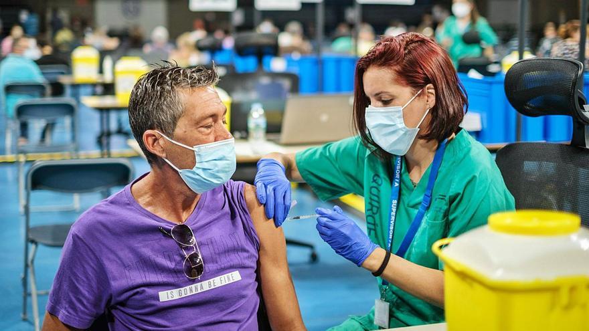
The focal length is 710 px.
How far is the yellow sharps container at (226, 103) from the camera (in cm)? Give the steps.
Endpoints: (217, 86), (229, 130)
Real size ≈ 24.2 cm
Size in the image = √((229 - 217)² + (130 - 86)²) = 46 px
Distance from the camera = focal length × real size / size in the image = 710 × 24.2 / 46 = 373.5 cm
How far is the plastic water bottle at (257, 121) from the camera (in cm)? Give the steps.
Endpoints: (257, 102), (257, 141)
Real size ≈ 20.8 cm
Size in the image = 141 - 102 = 39 px
Distance from the camera = focal length × real size / size in the image = 710 × 20.8 / 39 = 378.7 cm
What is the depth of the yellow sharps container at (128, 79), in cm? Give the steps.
Endpoints: (143, 59), (117, 100)
Real size ≈ 40.7 cm
Size in the image = √((143 - 117)² + (100 - 59)²) = 49 px
Distance from the camera = focal length × real size / size in the image = 710 × 40.7 / 49 = 589.7 cm
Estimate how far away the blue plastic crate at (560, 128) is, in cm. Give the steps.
Endpoints: (544, 127), (572, 127)
Real size ≈ 14.9 cm
Size in the image = 572 - 544 = 28 px
Distance from the camera = focal length × real size / size in the image = 710 × 14.9 / 28 = 377.8 cm
